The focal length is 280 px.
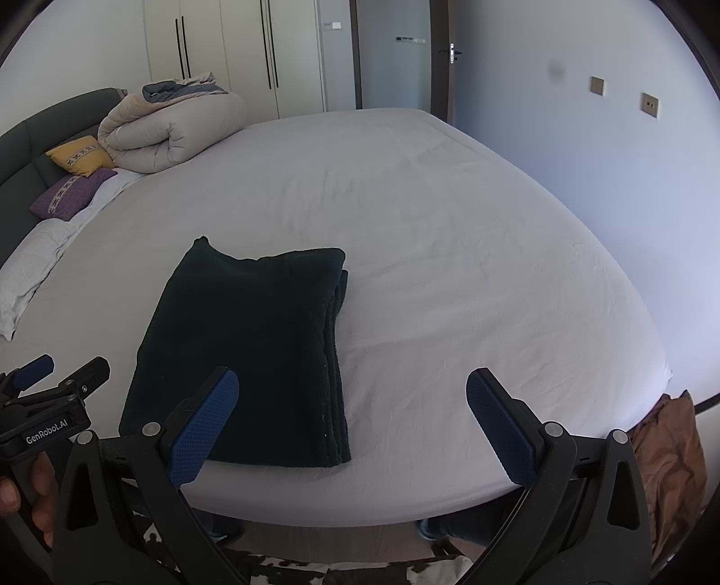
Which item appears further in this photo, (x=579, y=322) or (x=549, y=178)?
(x=549, y=178)

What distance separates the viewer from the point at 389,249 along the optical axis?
15.75 inches

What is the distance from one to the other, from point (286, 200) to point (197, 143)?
1018mm

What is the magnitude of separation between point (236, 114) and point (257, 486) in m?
1.77

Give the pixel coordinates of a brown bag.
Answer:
(666, 464)

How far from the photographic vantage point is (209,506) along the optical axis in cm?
17.8

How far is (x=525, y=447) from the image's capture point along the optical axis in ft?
0.21

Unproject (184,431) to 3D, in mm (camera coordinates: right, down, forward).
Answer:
(-53, 43, 68)

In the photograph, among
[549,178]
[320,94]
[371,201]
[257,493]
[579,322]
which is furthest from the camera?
[320,94]

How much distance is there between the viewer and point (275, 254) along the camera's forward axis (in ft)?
1.34

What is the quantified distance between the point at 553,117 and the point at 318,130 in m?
1.21

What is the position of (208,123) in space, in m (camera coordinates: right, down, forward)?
(-0.753, -0.893, 1.114)

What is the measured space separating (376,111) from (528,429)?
5.087 feet

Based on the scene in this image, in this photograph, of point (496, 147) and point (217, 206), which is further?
point (496, 147)

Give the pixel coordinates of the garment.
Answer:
(252, 351)

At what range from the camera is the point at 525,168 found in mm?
1326

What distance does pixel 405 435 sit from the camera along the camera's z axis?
0.22 metres

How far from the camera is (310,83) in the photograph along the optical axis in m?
1.86

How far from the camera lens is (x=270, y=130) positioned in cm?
111.3
